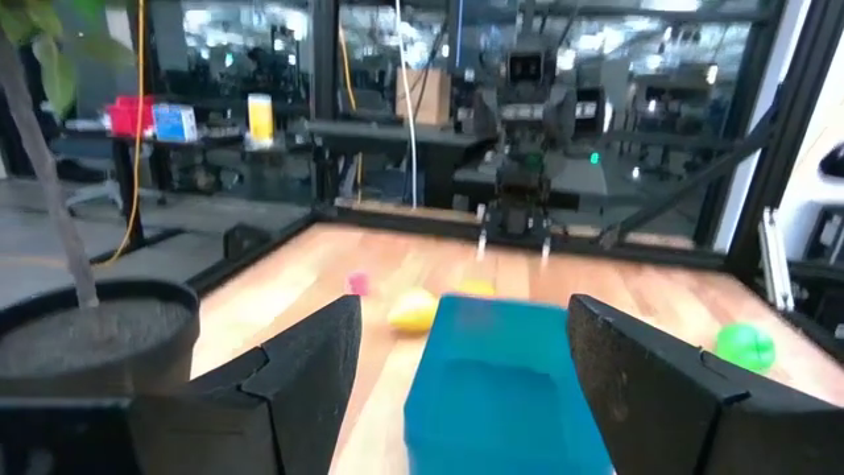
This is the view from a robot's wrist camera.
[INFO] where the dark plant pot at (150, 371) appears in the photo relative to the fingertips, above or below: below
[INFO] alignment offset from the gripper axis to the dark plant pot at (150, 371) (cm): left: 18, down: 10
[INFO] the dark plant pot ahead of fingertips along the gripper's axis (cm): 11
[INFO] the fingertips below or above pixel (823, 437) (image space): above
